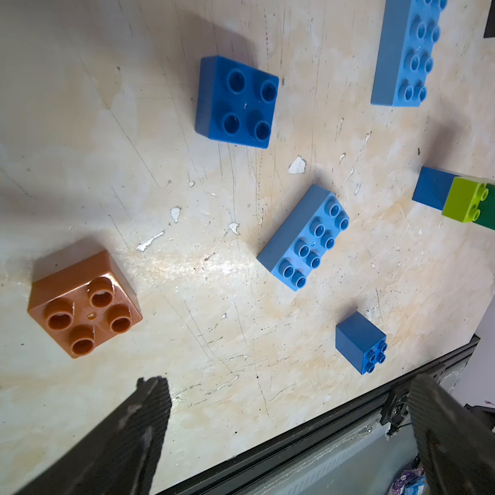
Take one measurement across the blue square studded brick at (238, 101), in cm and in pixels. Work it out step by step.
Physical size ≈ 3.5 cm
Endpoints: (198, 95), (275, 107)
Size in the image = sqrt((275 - 198)^2 + (107 - 95)^2) = 78 px
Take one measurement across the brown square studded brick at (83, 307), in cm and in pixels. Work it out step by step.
Physical size ≈ 3.6 cm
Endpoints: (61, 269), (104, 342)
Size in the image = sqrt((104 - 61)^2 + (342 - 269)^2) = 85 px
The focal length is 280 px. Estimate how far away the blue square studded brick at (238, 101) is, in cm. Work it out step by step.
Depth = focal length * physical size / size in the image = 280 * 3.5 / 78 = 12.6 cm
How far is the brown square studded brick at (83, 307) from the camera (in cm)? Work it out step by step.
Depth = focal length * physical size / size in the image = 280 * 3.6 / 85 = 11.9 cm
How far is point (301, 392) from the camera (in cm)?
29.1
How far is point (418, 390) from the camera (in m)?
0.091
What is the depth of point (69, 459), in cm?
6.1
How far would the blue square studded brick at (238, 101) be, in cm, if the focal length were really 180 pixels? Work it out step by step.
Depth = focal length * physical size / size in the image = 180 * 3.5 / 78 = 8.1 cm
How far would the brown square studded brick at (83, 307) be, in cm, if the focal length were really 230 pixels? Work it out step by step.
Depth = focal length * physical size / size in the image = 230 * 3.6 / 85 = 9.7 cm
